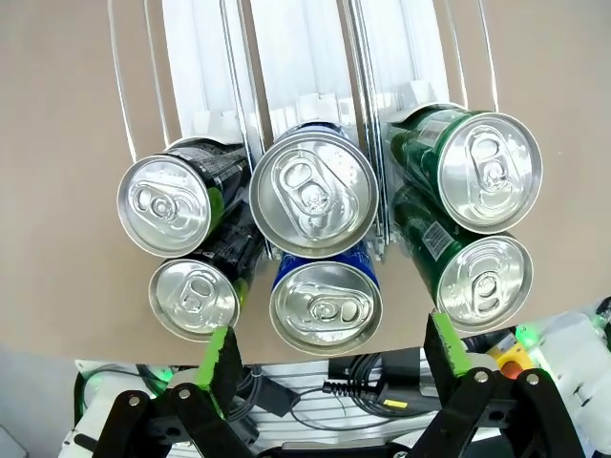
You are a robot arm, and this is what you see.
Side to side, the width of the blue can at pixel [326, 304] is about 5.0 cm.
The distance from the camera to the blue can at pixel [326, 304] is 15.3 cm.
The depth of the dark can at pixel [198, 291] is 17.4 cm.
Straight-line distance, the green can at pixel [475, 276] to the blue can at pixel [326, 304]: 7.0 cm.
